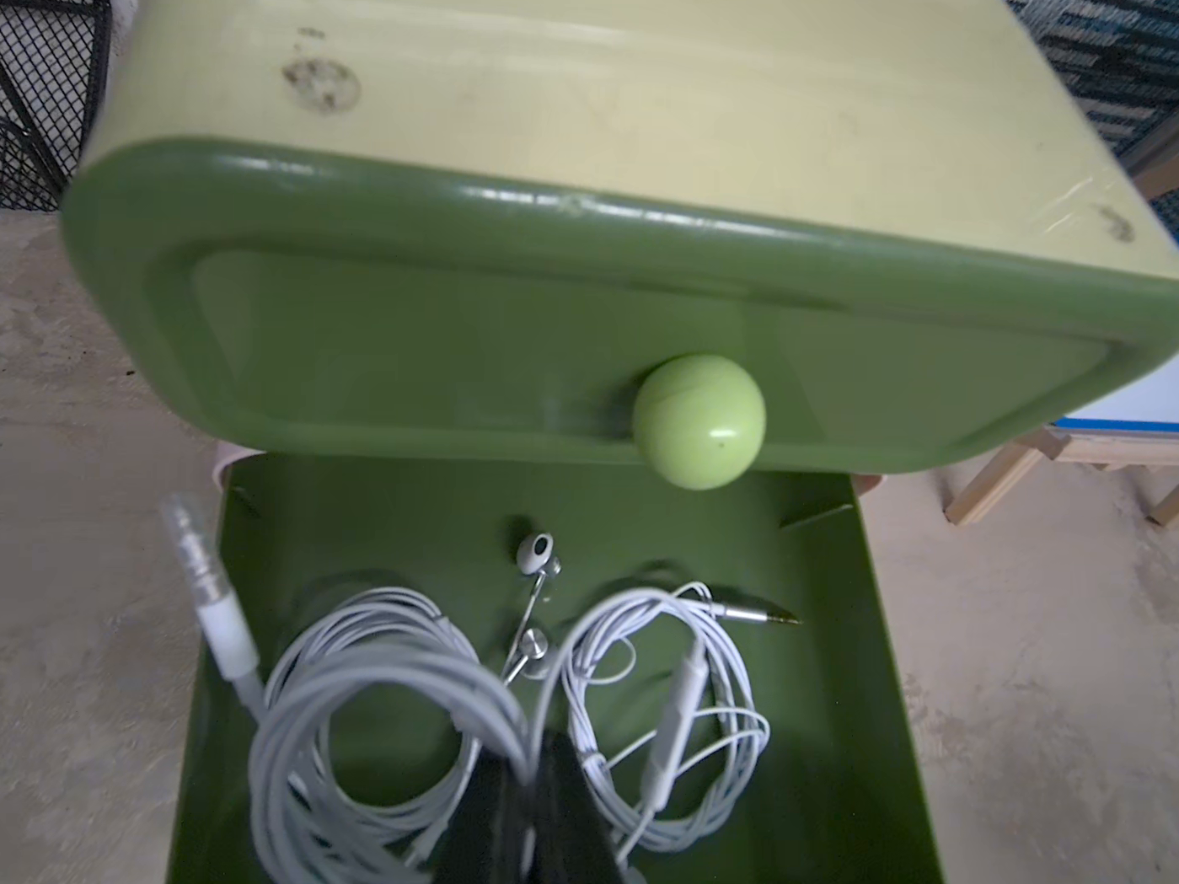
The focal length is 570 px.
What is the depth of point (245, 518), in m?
0.155
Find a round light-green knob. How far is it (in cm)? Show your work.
Position in the image: (701, 404)
Endpoints: (699, 355), (699, 490)
Size in pixels = 490 − 355 = 135 px
Real size ≈ 2.3 cm
Distance from the camera = focal length × real size ÷ size in pixels = 570 × 2.3 ÷ 135 = 9.7 cm
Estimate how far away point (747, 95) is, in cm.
9.4
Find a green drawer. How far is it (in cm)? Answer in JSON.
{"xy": [813, 879], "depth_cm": 18.0}
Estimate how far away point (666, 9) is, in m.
0.102
